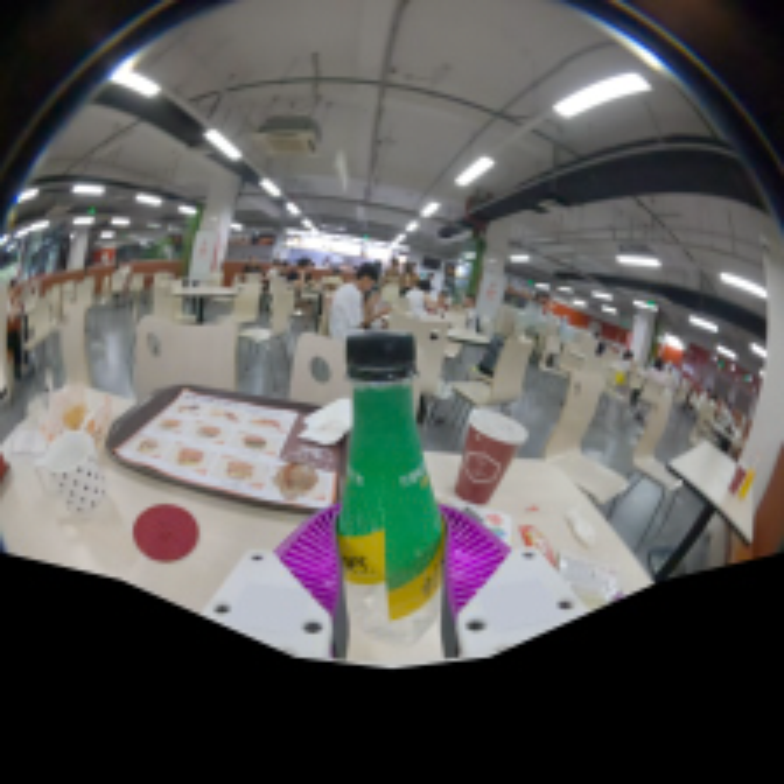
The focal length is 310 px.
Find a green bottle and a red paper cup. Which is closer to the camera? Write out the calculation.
Green bottle: pixel (390, 526), depth ≈ 10.0 cm
Red paper cup: pixel (495, 439), depth ≈ 38.6 cm
Compare the depths: 10.0 < 38.6
Answer: green bottle
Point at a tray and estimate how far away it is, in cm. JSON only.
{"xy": [327, 460], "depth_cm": 45.3}
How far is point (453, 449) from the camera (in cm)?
230.2
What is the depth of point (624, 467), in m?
2.43
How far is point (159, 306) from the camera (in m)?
1.77
